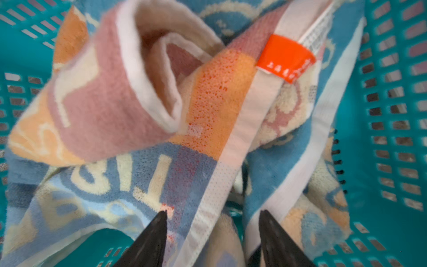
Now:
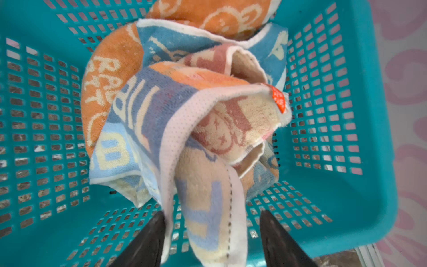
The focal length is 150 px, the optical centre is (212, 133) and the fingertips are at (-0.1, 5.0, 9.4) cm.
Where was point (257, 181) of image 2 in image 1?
[310, 244]
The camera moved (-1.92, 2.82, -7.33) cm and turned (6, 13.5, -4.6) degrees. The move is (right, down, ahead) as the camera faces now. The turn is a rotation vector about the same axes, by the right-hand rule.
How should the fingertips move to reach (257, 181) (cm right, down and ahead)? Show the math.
In image 1: (310, 244)
Lens distortion: small
With the camera's turn undone = (310, 244) rotated by (-6, -13.5, 4.6) degrees = (262, 262)
Shift in y = 262 − 181 = 81 px
Pixels from centre = 262 − 133 = 129 px
Depth = (focal length × move down − pixels from centre × move ahead) / shift = (150 × 2.82 − 129 × (-7.33)) / 81 = (423 − (-945.57)) / 81 = 1368.57 / 81 = 16.9 cm
Right of the camera ≈ 5.1 cm
Down from the camera ≈ 5.0 cm
From the fingertips = (right, down, depth) − fingertips = (5.1, 5.0, 16.9) − (-0.1, 5.0, 9.4) = (5.2, 0.0, 7.5) cm
Would the fingertips close on that exact spot? no
